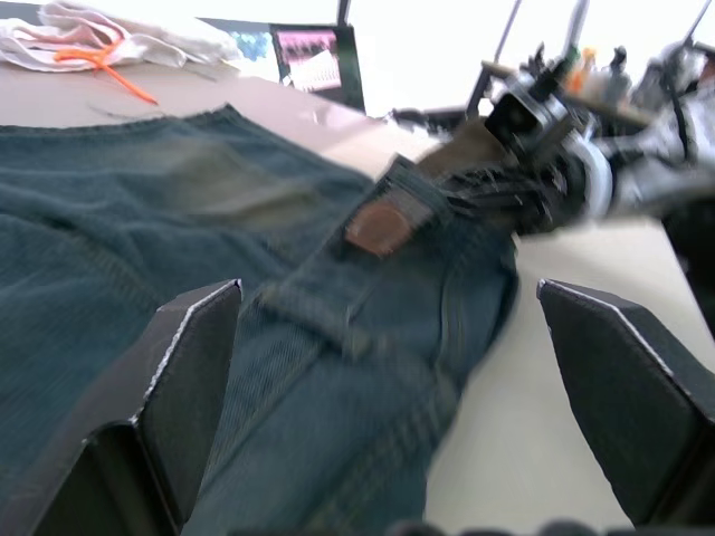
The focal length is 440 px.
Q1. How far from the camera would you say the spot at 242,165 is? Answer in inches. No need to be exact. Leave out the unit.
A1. 15

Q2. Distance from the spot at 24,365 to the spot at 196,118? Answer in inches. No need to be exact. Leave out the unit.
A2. 13

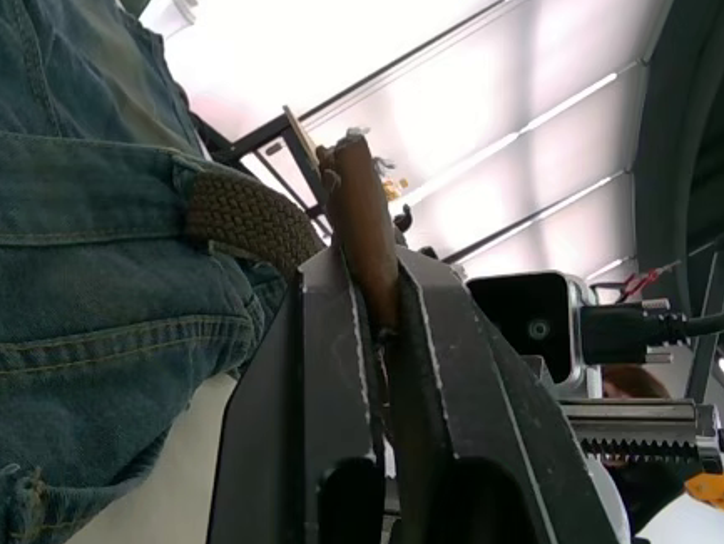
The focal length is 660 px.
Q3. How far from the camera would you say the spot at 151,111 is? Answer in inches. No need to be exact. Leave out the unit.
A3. 19

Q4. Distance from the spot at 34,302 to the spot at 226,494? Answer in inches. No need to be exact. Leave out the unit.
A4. 6

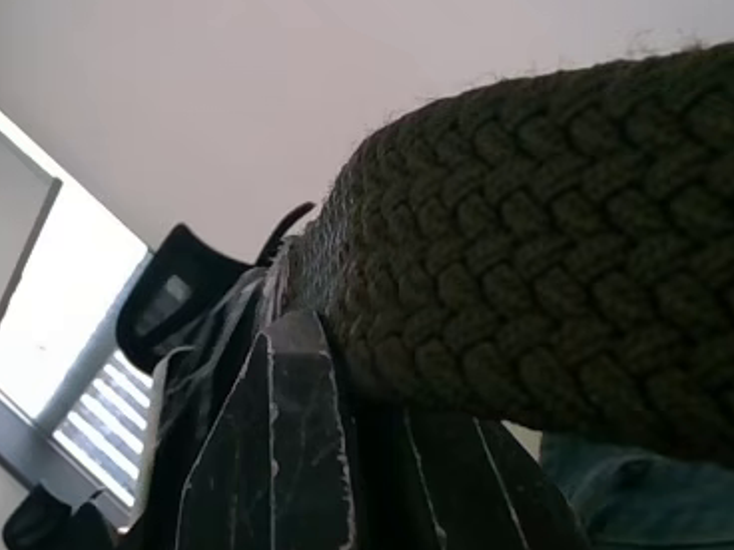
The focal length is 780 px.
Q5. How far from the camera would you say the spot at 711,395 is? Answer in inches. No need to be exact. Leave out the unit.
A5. 2

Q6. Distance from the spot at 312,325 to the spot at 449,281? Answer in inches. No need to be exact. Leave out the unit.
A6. 1

